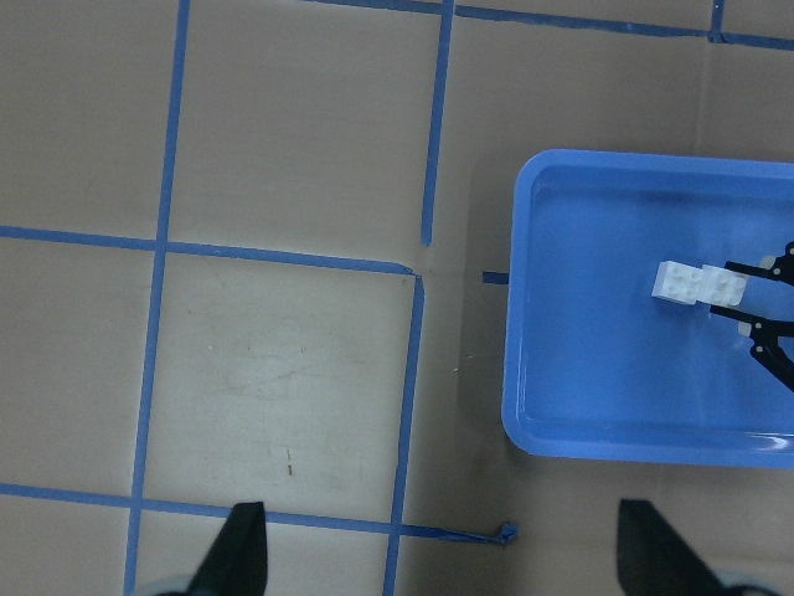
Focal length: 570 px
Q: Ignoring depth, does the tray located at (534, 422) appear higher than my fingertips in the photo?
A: Yes.
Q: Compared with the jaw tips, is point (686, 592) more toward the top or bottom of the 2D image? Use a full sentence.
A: Point (686, 592) is nearer the bottom of the 2D image than the jaw tips.
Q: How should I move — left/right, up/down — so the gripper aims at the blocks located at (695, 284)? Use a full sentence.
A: The horizontal and vertical correction to target the blocks located at (695, 284) is 24.7 centimeters to the right and 3.4 centimeters up.
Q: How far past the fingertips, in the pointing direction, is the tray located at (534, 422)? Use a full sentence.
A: To be level with the tray located at (534, 422), the gripper must still advance 35.0 centimeters.
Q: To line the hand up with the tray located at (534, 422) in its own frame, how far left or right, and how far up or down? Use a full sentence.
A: The in-plane displacement from the gripper axis to the tray located at (534, 422) amounts to 10.8 centimeters to the right and 9.1 centimeters down.
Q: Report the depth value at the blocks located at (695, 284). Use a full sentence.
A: In this image, the depth of the blocks located at (695, 284) is roughly 50.4 centimeters.
